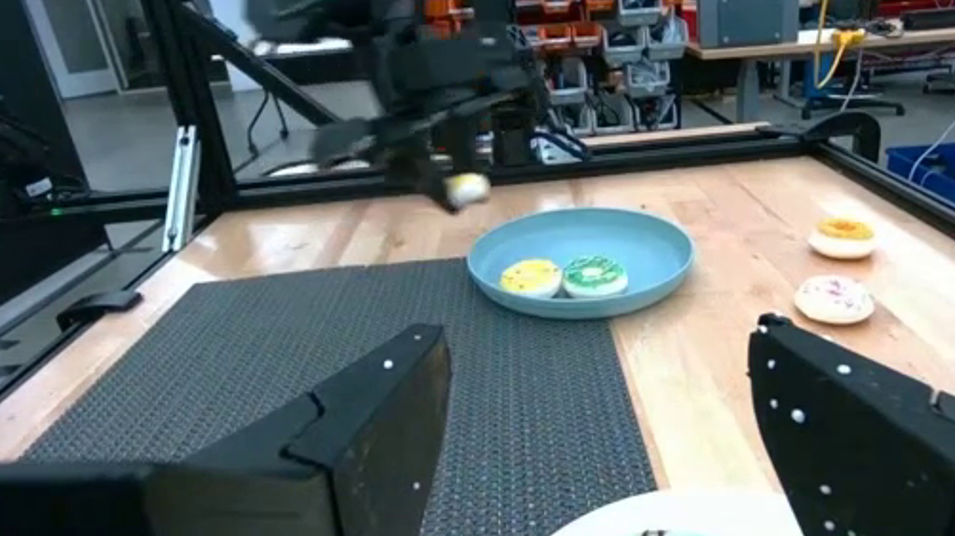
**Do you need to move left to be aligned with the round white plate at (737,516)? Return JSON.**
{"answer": false}

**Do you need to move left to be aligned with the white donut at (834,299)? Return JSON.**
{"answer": false}

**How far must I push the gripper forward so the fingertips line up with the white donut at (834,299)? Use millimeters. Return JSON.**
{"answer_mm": 274}

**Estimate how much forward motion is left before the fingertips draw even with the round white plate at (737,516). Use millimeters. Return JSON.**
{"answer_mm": 97}

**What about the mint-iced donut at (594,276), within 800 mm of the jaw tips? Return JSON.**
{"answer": true}

